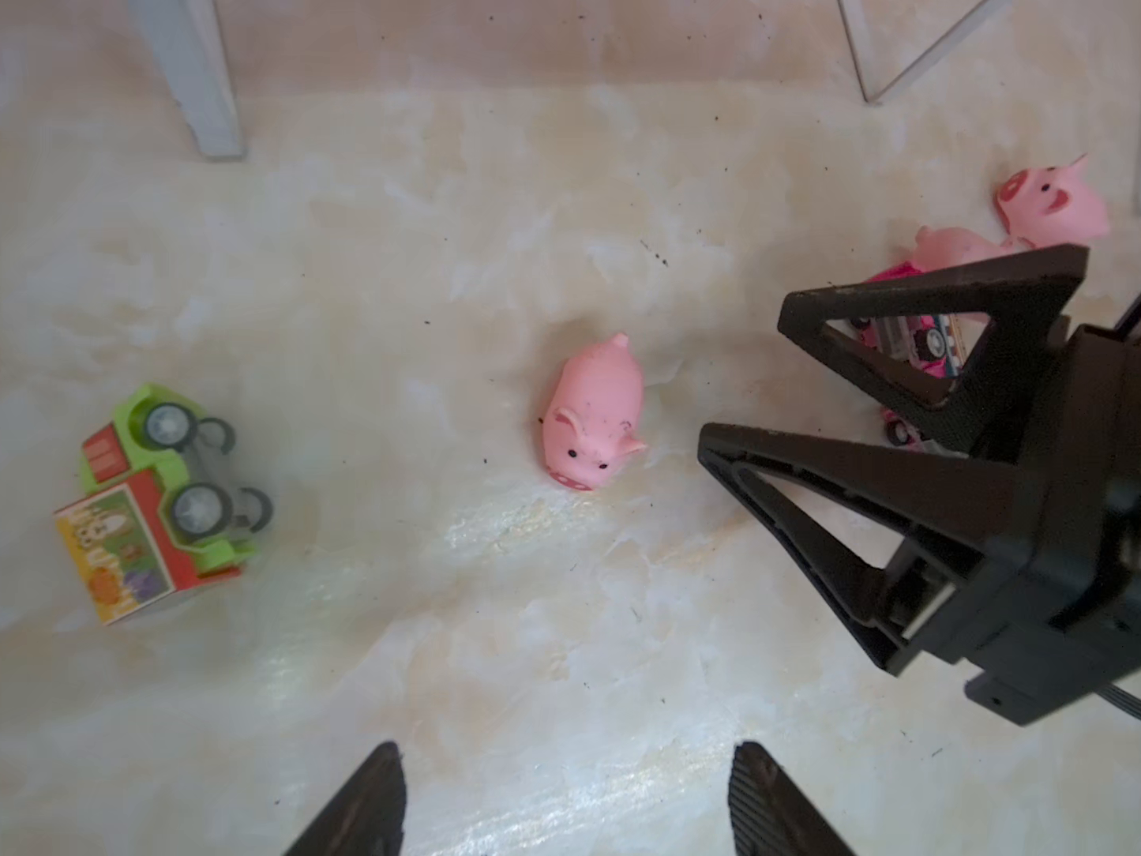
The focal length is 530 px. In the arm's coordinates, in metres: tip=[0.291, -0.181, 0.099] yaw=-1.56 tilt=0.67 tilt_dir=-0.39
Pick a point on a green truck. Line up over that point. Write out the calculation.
Green truck: pixel (157, 504)
Spot straight below the gripper: (495, 662)
Error right in the image ~ -0.090 m
Error up in the image ~ 0.046 m
Image right, in the arm's axes = (cos(yaw), sin(yaw)) = (cos(-1.56), sin(-1.56)) = (0.011, -1.000)
Image up, in the arm's axes = (-sin(yaw), cos(yaw)) = (1.000, 0.011)
Move = error right * image right + error up * image up = -0.090 * (0.011, -1.000) + 0.046 * (1.000, 0.011) = (0.045, 0.091) m
New position = tip + move = (0.291, -0.181) + (0.045, 0.091) = (0.336, -0.090) m
Distance to move = sqrt(0.045**2 + 0.091**2) = 0.102 m
Lined up already (within 0.02 m)? 0.102 >= 0.02, so no
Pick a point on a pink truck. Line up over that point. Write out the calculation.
Pink truck: pixel (915, 344)
Spot straight below the gripper: (495, 662)
Error right in the image ~ 0.167 m
Error up in the image ~ 0.112 m
Image right, in the arm's axes = (cos(yaw), sin(yaw)) = (cos(-1.56), sin(-1.56)) = (0.011, -1.000)
Image up, in the arm's axes = (-sin(yaw), cos(yaw)) = (1.000, 0.011)
Move = error right * image right + error up * image up = 0.167 * (0.011, -1.000) + 0.112 * (1.000, 0.011) = (0.114, -0.166) m
New position = tip + move = (0.291, -0.181) + (0.114, -0.166) = (0.405, -0.347) m
Distance to move = sqrt(0.114**2 + (-0.166)**2) = 0.201 m
Lined up already (within 0.02 m)? 0.201 >= 0.02, so no
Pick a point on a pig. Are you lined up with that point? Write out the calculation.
Pig: pixel (593, 416)
Spot straight below the gripper: (495, 662)
Error right in the image ~ 0.027 m
Error up in the image ~ 0.075 m
Image right, in the arm's axes = (cos(yaw), sin(yaw)) = (cos(-1.56), sin(-1.56)) = (0.011, -1.000)
Image up, in the arm's axes = (-sin(yaw), cos(yaw)) = (1.000, 0.011)
Move = error right * image right + error up * image up = 0.027 * (0.011, -1.000) + 0.075 * (1.000, 0.011) = (0.075, -0.026) m
New position = tip + move = (0.291, -0.181) + (0.075, -0.026) = (0.366, -0.207) m
Distance to move = sqrt(0.075**2 + (-0.026)**2) = 0.079 m
Lined up (within 0.02 m)? 0.079 >= 0.02, so no
